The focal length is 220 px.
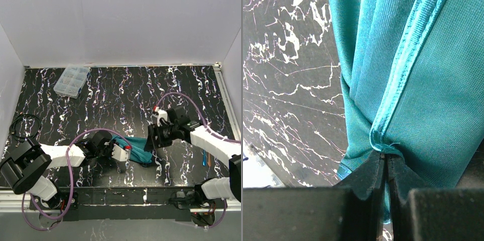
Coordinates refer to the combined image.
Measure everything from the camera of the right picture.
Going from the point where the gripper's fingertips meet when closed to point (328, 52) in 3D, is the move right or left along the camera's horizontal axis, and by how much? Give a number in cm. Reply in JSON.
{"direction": "left", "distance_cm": 4.2}

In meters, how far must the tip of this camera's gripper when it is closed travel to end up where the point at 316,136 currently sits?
0.11

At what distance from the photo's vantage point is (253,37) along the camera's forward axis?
0.851ft

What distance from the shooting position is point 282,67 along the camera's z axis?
0.23 metres

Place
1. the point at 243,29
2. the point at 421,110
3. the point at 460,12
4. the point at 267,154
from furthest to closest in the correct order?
the point at 267,154, the point at 243,29, the point at 421,110, the point at 460,12

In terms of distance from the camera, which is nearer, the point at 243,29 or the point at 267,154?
the point at 243,29

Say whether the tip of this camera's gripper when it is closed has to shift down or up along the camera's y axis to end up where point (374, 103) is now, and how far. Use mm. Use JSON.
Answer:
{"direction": "up", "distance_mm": 29}

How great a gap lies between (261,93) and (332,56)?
190mm

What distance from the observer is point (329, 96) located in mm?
189

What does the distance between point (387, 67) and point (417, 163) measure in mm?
52

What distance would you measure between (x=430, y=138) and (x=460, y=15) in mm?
55

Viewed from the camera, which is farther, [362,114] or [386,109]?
[362,114]

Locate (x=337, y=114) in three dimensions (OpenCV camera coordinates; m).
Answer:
(-0.022, -0.005, 0.191)

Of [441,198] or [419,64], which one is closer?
[441,198]

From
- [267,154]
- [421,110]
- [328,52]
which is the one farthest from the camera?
[267,154]

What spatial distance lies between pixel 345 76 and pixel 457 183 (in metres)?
0.09

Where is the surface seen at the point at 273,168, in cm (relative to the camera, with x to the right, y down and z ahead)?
(-17.0, 9.1, 43.8)

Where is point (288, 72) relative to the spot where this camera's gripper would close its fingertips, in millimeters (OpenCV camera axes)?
(-91, -67, 81)

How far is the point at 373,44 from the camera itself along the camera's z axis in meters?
0.11

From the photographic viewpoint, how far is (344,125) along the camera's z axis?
0.621ft

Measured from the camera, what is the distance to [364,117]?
0.13m

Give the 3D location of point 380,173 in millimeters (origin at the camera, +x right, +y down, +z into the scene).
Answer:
(8, 23, 93)

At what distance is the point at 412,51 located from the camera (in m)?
0.09

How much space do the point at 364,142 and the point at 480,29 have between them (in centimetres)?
9.3

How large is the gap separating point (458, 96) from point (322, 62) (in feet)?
0.39

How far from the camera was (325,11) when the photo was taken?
0.497 ft

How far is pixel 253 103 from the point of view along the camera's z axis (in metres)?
0.36
